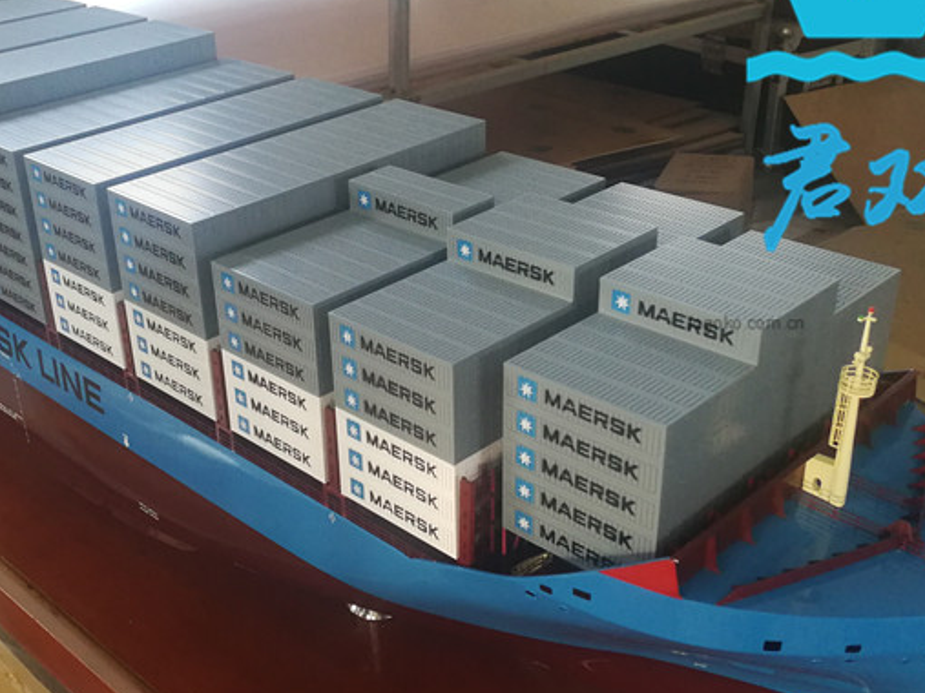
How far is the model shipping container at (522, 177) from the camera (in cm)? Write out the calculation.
Endpoints: (439, 179), (595, 175)
Physical span ≈ 9.9 cm
Span in pixels = √((595 - 439)² + (179 - 175)²) = 156 px
Focal length ≈ 1140 px
Distance from the camera = focal length · physical span / span in pixels = 1140 · 9.9 / 156 = 72.3 cm
